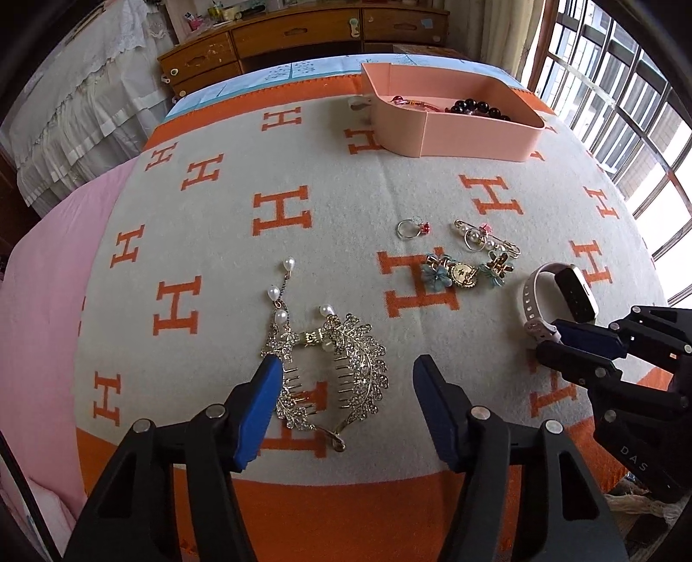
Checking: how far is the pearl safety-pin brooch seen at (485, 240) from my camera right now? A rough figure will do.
17 cm
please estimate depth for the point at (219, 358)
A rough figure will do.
15 cm
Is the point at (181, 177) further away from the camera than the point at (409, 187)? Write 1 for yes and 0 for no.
1
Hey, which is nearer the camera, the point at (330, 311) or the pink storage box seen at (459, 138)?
the point at (330, 311)
